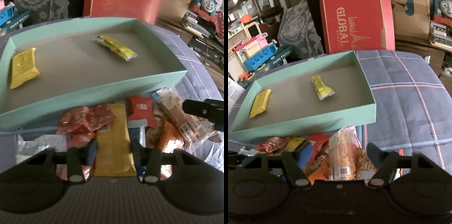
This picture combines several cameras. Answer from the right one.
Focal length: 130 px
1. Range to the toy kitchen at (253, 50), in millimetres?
Roughly 739 mm.
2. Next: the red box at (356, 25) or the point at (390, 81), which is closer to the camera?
The point at (390, 81).
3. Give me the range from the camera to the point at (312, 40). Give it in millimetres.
Roughly 850 mm.
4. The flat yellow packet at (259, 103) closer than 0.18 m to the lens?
No.
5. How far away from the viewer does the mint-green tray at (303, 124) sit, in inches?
Roughly 9.6 in.
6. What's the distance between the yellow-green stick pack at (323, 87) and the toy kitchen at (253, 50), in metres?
Roughly 0.863 m.
